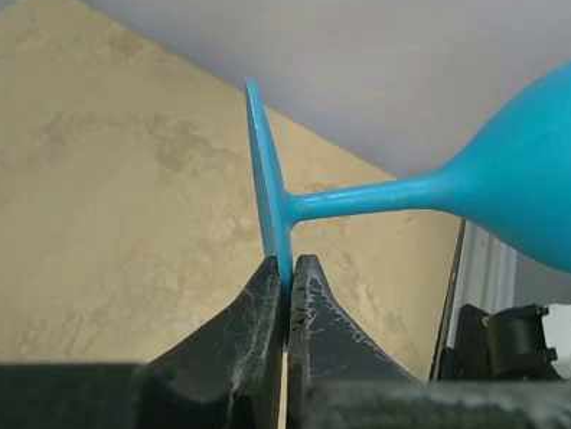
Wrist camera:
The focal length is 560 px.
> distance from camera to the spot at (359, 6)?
687 millimetres
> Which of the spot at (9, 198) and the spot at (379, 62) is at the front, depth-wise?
the spot at (9, 198)
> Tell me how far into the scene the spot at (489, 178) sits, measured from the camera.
160 millimetres
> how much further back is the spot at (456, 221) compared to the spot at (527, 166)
675 millimetres
